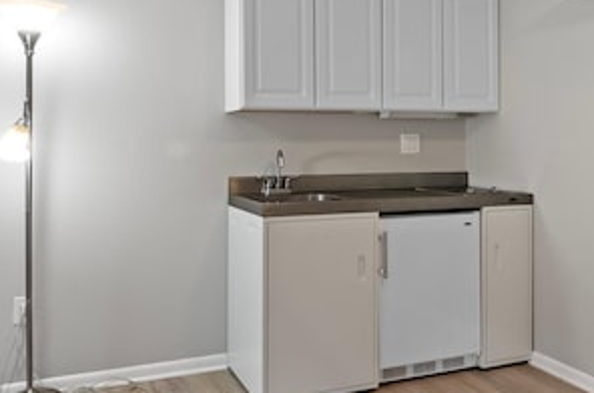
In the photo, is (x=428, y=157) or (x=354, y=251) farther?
(x=428, y=157)

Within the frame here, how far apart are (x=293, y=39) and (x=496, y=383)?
6.67ft

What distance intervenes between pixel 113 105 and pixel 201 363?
1.42 metres

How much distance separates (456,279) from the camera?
10.8 feet

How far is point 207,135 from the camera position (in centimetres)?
337

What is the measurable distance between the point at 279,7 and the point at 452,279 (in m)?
1.67

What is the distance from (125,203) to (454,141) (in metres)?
2.01

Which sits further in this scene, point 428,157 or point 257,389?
point 428,157

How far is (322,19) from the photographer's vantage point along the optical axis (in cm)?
323

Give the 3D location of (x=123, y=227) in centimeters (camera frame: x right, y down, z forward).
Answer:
(-87, 15, 324)

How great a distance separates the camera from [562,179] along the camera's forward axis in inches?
127

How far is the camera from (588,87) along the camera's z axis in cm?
300

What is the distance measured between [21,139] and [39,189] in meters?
0.41

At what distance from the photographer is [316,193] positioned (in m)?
3.57

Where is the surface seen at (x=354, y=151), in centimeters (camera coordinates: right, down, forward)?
(34, -27, 367)

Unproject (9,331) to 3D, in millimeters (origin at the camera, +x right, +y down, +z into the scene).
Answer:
(-1356, 634, 3113)

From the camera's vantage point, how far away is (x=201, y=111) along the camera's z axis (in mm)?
3351

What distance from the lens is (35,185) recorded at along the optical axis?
10.2 feet

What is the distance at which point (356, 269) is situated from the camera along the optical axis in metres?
3.06

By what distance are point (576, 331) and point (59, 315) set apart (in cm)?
258

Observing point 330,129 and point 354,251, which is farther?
point 330,129
